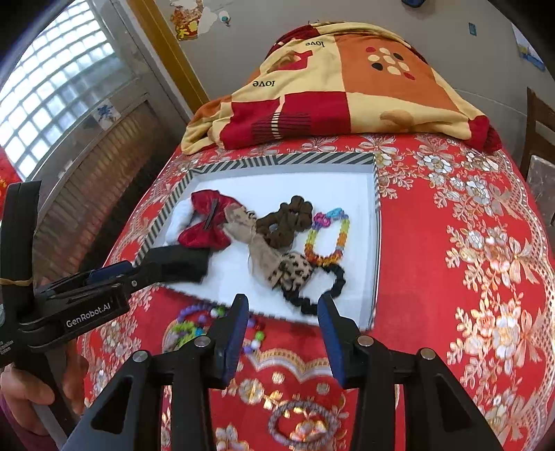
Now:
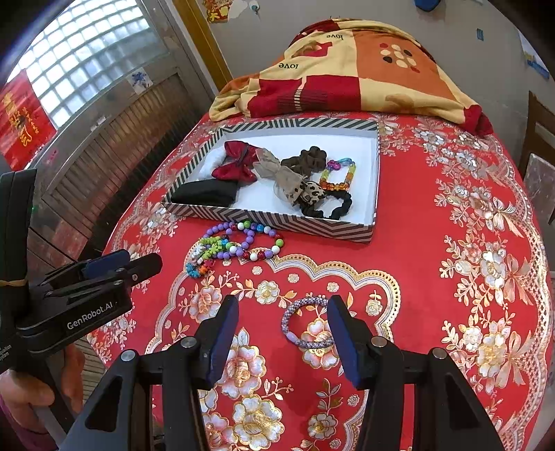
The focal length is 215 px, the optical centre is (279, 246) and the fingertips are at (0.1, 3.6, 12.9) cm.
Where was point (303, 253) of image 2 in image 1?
[288, 348]
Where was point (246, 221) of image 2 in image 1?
[219, 308]
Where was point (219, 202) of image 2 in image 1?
[190, 276]
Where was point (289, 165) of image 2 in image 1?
[265, 229]
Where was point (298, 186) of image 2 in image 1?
[276, 268]
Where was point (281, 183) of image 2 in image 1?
[256, 259]
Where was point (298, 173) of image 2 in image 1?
[276, 247]
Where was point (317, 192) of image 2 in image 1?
[301, 271]
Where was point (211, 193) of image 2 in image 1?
[181, 264]
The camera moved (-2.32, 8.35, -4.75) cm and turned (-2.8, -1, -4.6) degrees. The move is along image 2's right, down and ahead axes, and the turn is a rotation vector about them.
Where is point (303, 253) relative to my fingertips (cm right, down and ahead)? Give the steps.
Match in image 1: (288, 348)
Lens distortion: too large to triangulate
Depth ≈ 24.6 cm
Right of the camera = (x − centre x) × depth ÷ focal length = (303 − 279) × 24.6 ÷ 215 = 2.7 cm
Down from the camera = (y − centre y) × depth ÷ focal length = (253 − 246) × 24.6 ÷ 215 = 0.8 cm
Offset = (right, down, depth) − fingertips = (2.7, 0.8, 24.6) − (0.1, 3.6, 12.9) = (2.6, -2.8, 11.7) cm
Would the fingertips close on that exact spot? no
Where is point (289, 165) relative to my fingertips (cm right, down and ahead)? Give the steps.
Match in image 1: (265, 229)
Lens distortion: too large to triangulate
Depth ≈ 29.6 cm
Right of the camera ≈ 1.4 cm
Down from the camera ≈ -11.7 cm
Offset = (right, down, depth) − fingertips = (1.4, -11.7, 29.6) − (0.1, 3.6, 12.9) = (1.3, -15.3, 16.7) cm
Would the fingertips close on that exact spot? no
